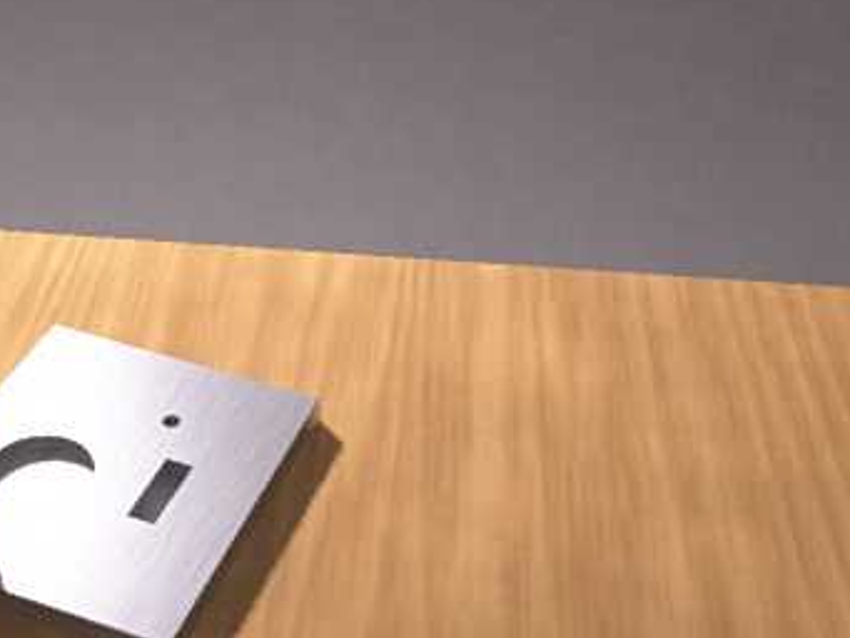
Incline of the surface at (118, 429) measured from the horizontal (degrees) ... 0 degrees
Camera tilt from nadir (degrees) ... 51 degrees
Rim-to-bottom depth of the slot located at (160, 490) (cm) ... 1 centimetre
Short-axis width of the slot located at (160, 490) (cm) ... 1 centimetre
